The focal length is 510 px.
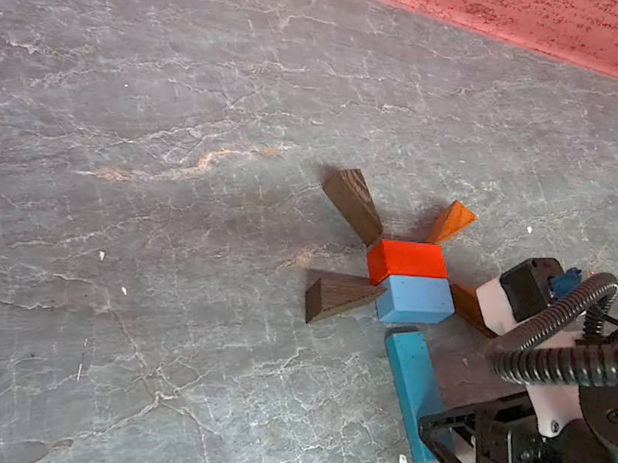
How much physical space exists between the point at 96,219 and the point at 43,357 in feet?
0.319

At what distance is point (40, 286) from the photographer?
1.094 feet

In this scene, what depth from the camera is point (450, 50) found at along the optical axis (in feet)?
2.094

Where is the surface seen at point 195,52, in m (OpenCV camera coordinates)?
(-0.108, -0.159, 0.476)

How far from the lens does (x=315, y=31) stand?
21.86 inches

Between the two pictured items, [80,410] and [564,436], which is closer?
[564,436]

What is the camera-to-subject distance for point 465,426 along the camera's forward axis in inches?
13.03

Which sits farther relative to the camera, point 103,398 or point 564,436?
point 103,398

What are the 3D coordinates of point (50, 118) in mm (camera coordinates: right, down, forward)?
(-200, -82, 388)

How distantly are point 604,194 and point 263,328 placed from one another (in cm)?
48.1

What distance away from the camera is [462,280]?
0.481 metres

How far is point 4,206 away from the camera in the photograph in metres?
0.347

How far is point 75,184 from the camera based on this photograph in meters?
0.374

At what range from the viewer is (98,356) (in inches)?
12.96

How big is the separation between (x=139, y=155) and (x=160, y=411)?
7.33 inches

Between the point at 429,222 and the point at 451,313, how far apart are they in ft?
0.336

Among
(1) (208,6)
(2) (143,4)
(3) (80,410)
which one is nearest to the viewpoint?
(3) (80,410)

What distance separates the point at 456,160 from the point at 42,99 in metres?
0.401

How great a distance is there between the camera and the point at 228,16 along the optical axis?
1.682 ft

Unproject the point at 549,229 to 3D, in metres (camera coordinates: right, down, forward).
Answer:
(0.262, -0.003, 0.561)

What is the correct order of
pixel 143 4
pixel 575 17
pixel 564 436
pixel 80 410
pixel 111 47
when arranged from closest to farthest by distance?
pixel 564 436 < pixel 80 410 < pixel 111 47 < pixel 143 4 < pixel 575 17

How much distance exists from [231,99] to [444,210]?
22.4cm
